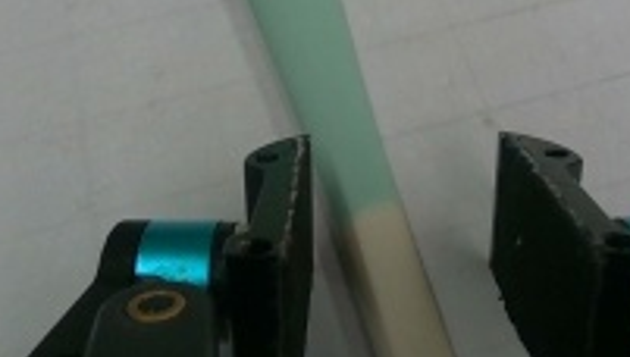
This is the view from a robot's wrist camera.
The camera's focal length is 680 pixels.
1. Between the mint-green handle located at (299, 29) and the spot at (622, 126), what's the distance?
6.0 cm
2. The spot at (493, 14) from the spot at (562, 314), distance?
7.0 cm
3. How far is the spot at (377, 64) to the spot at (349, 48)?
0.6 cm
4. How far from the camera would you say the mint-green handle located at (299, 29) is?
12.5 cm
5. Determine the distance from the spot at (462, 89) to the spot at (183, 29).
5.4 cm
